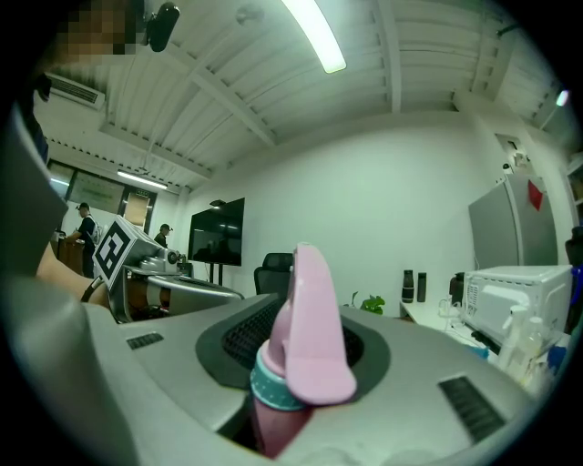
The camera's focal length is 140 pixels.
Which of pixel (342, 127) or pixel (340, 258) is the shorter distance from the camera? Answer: Pixel (340, 258)
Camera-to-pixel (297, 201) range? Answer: 1.45 m
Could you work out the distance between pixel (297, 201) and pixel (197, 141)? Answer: 2.03 m
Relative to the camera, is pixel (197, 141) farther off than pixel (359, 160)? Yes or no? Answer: Yes
